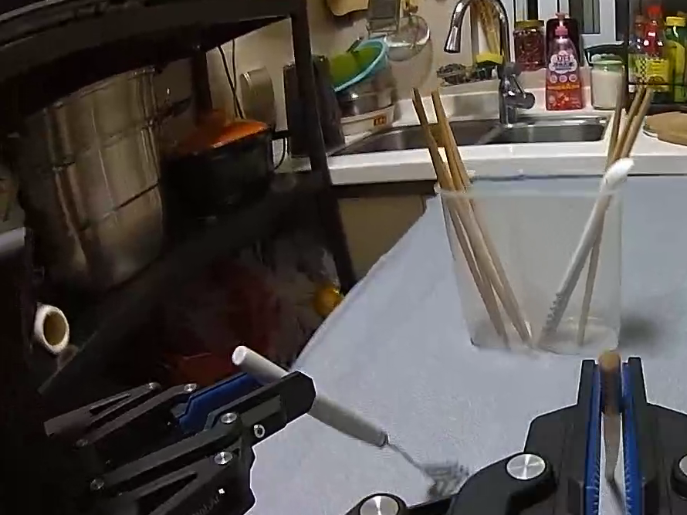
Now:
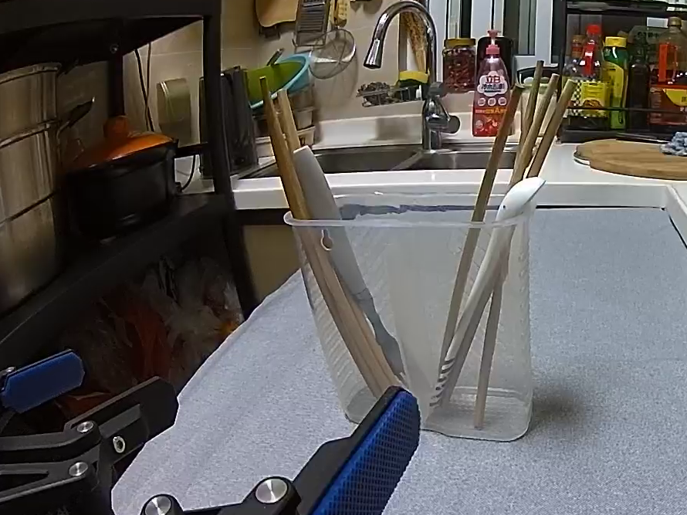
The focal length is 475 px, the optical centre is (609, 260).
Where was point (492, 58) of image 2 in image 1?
[561, 38]
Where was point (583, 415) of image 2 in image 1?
[659, 336]
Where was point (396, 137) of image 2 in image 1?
[473, 112]
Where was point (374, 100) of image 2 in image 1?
[452, 80]
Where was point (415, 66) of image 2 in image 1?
[487, 47]
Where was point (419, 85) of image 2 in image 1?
[495, 65]
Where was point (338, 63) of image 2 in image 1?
[412, 47]
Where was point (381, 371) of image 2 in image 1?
[506, 303]
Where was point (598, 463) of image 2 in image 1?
[670, 370]
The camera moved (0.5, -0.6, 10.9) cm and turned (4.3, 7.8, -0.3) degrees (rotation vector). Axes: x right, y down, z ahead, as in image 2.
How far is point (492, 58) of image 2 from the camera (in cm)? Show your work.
Same point in image 1: (561, 38)
Lens distortion: too large to triangulate
Depth ≈ 112.4 cm
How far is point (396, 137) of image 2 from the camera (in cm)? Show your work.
Same point in image 1: (473, 112)
Lens distortion: too large to triangulate
Depth ≈ 122.4 cm
